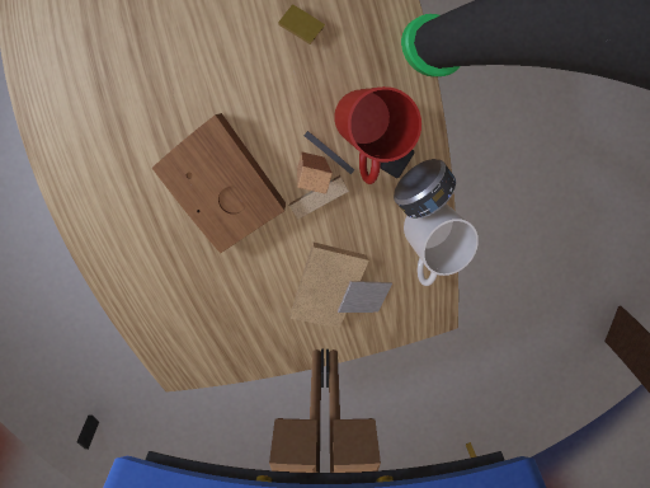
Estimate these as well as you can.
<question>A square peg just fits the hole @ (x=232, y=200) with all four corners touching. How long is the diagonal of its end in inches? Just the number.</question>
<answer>1.5</answer>
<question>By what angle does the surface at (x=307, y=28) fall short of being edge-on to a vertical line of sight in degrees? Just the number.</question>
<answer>90</answer>
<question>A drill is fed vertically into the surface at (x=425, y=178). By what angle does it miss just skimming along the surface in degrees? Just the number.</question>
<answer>1</answer>
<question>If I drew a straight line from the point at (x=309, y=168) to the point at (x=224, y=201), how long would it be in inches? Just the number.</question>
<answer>5.5</answer>
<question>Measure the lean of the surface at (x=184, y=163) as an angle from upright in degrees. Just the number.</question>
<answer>90</answer>
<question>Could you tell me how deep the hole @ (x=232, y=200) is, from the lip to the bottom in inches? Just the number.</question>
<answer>0.2</answer>
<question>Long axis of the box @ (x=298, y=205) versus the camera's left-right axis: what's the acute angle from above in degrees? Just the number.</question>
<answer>29</answer>
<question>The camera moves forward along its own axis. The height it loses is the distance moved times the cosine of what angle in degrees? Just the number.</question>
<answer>27</answer>
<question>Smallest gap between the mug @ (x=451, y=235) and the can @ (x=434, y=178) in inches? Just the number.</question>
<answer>0.6</answer>
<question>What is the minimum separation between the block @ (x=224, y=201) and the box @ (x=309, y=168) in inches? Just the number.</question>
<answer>1.6</answer>
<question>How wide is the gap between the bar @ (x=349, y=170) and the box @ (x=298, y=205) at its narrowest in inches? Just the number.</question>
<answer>0.4</answer>
